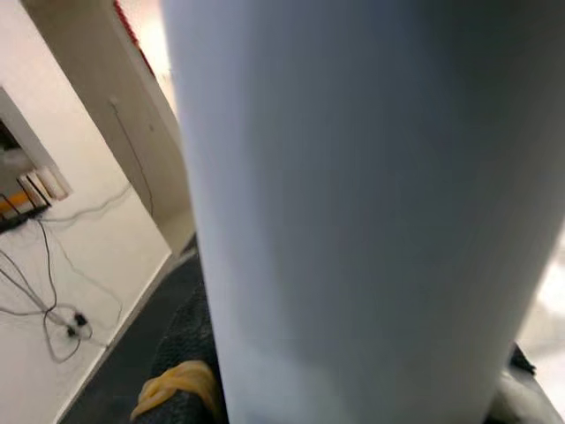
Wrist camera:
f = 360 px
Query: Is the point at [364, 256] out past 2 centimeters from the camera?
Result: yes
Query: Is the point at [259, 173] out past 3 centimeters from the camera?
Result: yes
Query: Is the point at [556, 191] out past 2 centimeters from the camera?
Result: yes
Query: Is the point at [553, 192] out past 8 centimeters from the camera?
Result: no
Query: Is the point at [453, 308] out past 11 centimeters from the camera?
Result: no
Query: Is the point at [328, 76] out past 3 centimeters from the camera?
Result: yes
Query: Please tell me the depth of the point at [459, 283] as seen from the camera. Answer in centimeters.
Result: 4.9
